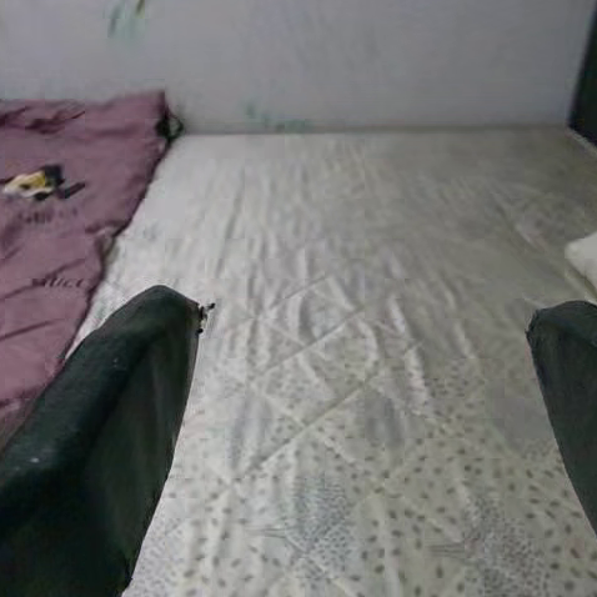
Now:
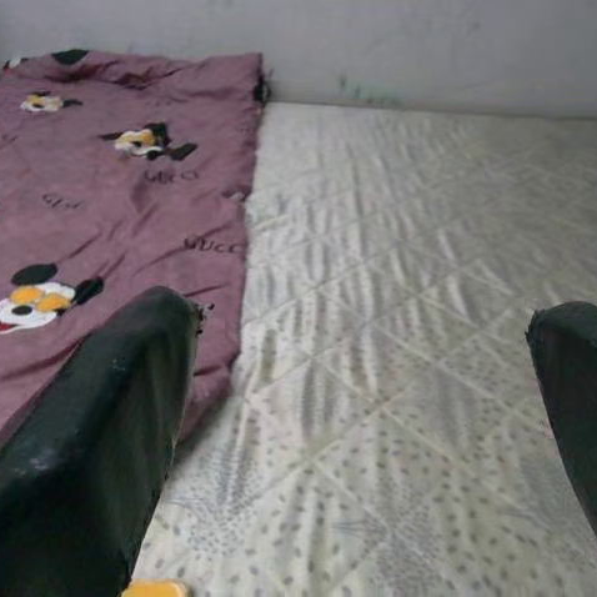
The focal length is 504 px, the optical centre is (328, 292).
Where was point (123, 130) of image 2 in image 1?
[16, 174]
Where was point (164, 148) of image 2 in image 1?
[54, 188]
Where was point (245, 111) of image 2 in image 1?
[145, 147]
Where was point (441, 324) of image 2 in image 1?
[268, 343]
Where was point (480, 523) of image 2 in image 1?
[230, 545]
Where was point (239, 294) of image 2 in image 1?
[74, 327]
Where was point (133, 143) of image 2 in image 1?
[21, 185]
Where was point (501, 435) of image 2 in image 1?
[287, 453]
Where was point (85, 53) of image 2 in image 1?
out of view
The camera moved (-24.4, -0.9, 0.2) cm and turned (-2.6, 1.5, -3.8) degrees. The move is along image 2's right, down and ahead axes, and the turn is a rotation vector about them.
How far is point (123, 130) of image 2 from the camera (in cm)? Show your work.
In image 1: (16, 174)
Lens distortion: small
Corrected for the turn = (16, 174) rotated by (2.6, -1.5, 3.8) degrees = (3, 126)
Shift in x = 3 - 123 = -120 px
Pixels from centre = 3 - 328 = -325 px
Depth = (focal length * move right - pixels from centre * move ahead) / shift = (504 * (-24.4) - (-325) * 0.2) / (-120) = (-12297.6 - (-65)) / (-120) = -12232.6 / (-120) = 101.9 cm
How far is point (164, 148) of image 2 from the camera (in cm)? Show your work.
In image 1: (54, 188)
Lens distortion: small
Corrected for the turn = (54, 188) rotated by (2.6, -1.5, 3.8) degrees = (42, 143)
Shift in x = 42 - 164 = -122 px
Pixels from centre = 42 - 328 = -286 px
Depth = (focal length * move right - pixels from centre * move ahead) / shift = (504 * (-24.4) - (-286) * 0.2) / (-122) = (-12297.6 - (-57.2)) / (-122) = -12240.4 / (-122) = 100.3 cm
